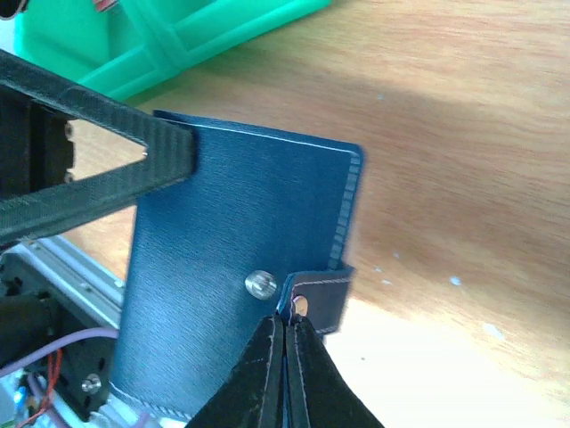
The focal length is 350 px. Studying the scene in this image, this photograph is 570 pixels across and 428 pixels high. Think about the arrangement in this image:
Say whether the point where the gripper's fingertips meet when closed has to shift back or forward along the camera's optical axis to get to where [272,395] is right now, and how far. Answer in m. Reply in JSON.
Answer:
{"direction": "back", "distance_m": 0.035}

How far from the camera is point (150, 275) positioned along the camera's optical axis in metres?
0.116

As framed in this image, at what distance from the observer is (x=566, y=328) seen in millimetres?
165

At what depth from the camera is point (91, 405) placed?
11.25 inches

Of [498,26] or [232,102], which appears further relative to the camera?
[232,102]

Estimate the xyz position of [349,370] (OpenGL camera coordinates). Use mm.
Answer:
(40, -95, -208)

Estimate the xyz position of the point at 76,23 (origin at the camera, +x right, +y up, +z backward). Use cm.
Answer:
(-18.7, 17.1, -31.5)

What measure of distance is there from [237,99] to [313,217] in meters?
0.184

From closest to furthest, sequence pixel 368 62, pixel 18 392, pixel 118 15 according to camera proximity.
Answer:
pixel 368 62 < pixel 18 392 < pixel 118 15

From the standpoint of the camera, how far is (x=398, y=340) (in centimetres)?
19.8

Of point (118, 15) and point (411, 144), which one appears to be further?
point (118, 15)

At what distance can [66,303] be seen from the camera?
31.9cm

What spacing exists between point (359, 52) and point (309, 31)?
4.3 cm

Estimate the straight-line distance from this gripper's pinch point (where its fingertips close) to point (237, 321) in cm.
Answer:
2.2

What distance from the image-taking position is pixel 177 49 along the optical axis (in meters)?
0.245

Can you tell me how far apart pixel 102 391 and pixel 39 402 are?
5.6cm

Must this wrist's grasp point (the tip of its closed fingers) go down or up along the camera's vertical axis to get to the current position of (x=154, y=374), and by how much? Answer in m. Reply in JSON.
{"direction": "down", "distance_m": 0.020}

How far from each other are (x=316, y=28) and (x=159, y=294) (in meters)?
0.212

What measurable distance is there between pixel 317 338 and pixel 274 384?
1.8 cm

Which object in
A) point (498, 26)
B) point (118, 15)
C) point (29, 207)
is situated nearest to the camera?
point (29, 207)

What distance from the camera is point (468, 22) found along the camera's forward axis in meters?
0.201

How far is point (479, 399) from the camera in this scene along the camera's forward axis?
0.177 m

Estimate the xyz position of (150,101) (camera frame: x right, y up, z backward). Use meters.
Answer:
(-0.117, 0.098, -0.311)

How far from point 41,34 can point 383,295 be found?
33.4cm

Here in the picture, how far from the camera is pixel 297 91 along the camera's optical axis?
0.246m

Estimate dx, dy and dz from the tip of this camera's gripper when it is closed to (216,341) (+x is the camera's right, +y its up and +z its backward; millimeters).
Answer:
(-22, -8, -16)

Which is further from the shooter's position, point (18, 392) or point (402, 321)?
point (18, 392)
